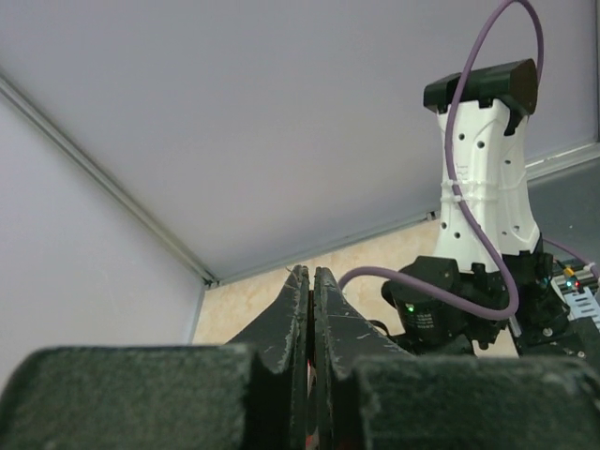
Which lies at the greater depth: the point at (507, 116) or the point at (575, 69)? Answer: point at (575, 69)
Camera distance of the point at (303, 233) (centimetres)? Digits only. Answer: 104.7
Distance between the point at (247, 55) and the point at (473, 202) please
(in centimetres) Digits only. Answer: 51.1
Does the point at (247, 55) lie farther from the camera than the point at (374, 244)? Reply YES or NO. Answer: NO
depth from camera for the point at (86, 305)
(in centimetres) Digits only. Answer: 82.2
how far away is the point at (473, 202) from the camera in this shot
(in centimetres) Digits only. Answer: 41.5
